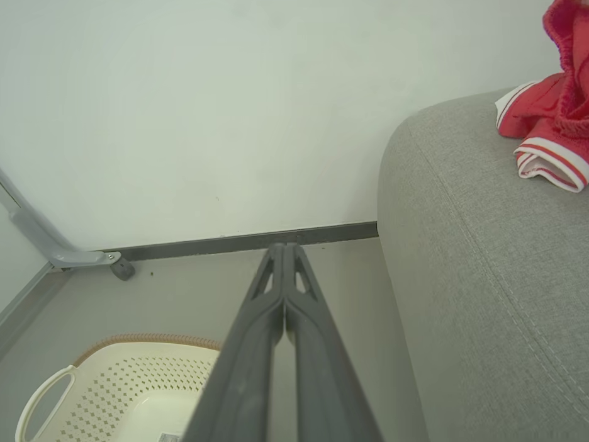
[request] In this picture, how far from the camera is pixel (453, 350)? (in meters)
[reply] Roughly 0.253 m.
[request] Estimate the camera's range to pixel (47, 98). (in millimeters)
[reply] Roughly 626 mm.
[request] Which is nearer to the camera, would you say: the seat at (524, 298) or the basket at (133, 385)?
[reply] The seat.
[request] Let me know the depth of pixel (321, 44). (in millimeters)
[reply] Roughly 528 mm.
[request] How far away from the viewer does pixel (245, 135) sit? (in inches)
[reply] Roughly 25.1 in.
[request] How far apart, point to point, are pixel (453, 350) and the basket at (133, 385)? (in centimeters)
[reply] Roughly 53.4 cm.
